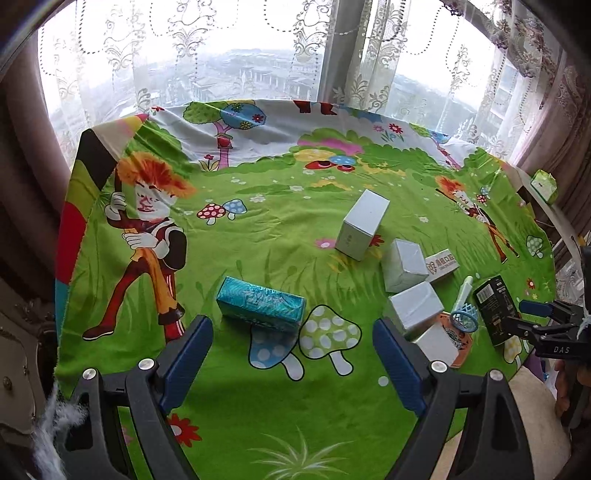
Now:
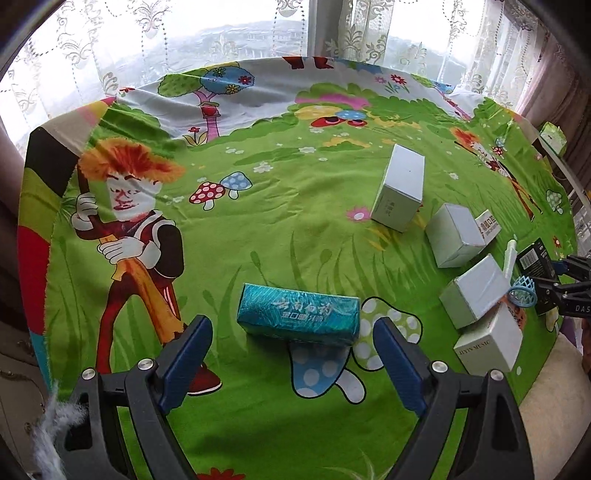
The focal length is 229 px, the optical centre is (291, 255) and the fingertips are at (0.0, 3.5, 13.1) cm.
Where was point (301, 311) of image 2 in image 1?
[260, 299]
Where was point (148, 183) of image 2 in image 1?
[166, 195]
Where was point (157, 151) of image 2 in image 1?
[176, 170]
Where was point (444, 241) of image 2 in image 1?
[392, 270]
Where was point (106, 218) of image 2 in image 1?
[131, 214]
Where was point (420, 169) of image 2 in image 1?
[381, 211]
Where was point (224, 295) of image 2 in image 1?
[211, 287]
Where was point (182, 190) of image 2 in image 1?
[192, 206]
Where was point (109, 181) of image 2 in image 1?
[137, 187]
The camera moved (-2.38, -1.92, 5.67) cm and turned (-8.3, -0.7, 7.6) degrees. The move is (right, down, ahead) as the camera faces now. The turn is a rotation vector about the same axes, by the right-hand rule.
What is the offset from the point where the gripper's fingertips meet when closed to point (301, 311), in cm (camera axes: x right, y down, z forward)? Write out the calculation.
Same point in image 1: (260, 299)
Lens distortion: small
Without the rotation = (260, 299) rotated by (8.3, 0.7, -7.6) degrees = (267, 269)
Disparity in y = 269 - 311 = -42 px
Pixels from centre = 269 - 255 = 14 px
Depth = (focal length * move down - pixels from centre * move ahead) / disparity = (229 * (-1.92) - 14 * 5.67) / (-42) = (-439.68 - 79.38) / (-42) = -519.06 / (-42) = 12.4 cm
Right of the camera = (x - centre x) * depth / focal length = (301 - 291) * 12.4 / 229 = 0.5 cm
Down from the camera = (y - centre y) * depth / focal length = (311 - 255) * 12.4 / 229 = 3.0 cm
Offset = (right, down, depth) - fingertips = (0.5, 3.0, 12.4) - (0.0, 3.5, 13.1) = (0.5, -0.5, -0.7) cm
Between the fingers? yes
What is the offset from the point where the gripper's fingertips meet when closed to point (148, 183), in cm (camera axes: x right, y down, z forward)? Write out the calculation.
Same point in image 1: (166, 195)
Lens distortion: too large to triangulate
Depth by eye ≈ 20.2 cm
Right of the camera ≈ -15.4 cm
Down from the camera ≈ -7.7 cm
Offset = (right, down, depth) - fingertips = (-15.4, -7.7, 20.2) - (0.0, 3.5, 13.1) = (-15.4, -11.2, 7.1) cm
Between the fingers? no
